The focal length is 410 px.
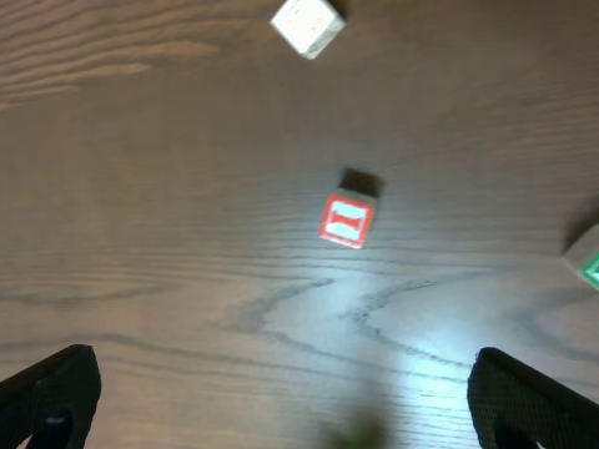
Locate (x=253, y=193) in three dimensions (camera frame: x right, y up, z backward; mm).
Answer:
(-35, 24, -312)

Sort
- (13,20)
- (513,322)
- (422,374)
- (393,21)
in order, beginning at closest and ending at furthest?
(393,21), (513,322), (422,374), (13,20)

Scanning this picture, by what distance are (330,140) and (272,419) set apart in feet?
0.811

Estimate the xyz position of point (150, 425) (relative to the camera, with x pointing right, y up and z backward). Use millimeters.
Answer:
(-152, -205, -403)

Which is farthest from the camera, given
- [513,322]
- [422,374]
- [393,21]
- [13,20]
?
[13,20]

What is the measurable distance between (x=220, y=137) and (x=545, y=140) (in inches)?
8.59

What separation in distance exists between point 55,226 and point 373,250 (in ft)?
0.980

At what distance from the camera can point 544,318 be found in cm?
27.5

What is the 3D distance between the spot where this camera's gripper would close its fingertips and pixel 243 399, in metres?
0.297

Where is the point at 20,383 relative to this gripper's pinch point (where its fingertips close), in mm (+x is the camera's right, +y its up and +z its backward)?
(-45, 5, 25)

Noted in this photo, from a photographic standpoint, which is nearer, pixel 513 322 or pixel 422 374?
pixel 513 322

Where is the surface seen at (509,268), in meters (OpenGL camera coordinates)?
(0.139, -0.029, -0.274)

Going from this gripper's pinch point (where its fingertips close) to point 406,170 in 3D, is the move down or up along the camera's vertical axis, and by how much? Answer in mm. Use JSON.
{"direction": "up", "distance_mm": 70}

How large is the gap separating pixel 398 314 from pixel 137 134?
0.251 m

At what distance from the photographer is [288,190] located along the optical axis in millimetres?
303

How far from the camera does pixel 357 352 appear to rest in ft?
1.047

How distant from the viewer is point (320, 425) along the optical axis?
34.5 cm

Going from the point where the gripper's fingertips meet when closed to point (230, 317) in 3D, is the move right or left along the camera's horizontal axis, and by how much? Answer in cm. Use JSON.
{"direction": "left", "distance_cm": 5.4}

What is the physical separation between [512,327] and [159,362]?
0.302m

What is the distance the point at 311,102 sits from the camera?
28.4 centimetres

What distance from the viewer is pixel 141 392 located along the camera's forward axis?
395mm

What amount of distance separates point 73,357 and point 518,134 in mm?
263

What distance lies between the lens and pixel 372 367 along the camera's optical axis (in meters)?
0.319

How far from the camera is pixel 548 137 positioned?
25.1 cm

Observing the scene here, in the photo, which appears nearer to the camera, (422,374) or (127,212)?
(422,374)

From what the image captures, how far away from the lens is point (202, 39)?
0.294 m

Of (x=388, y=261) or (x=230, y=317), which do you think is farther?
(x=230, y=317)
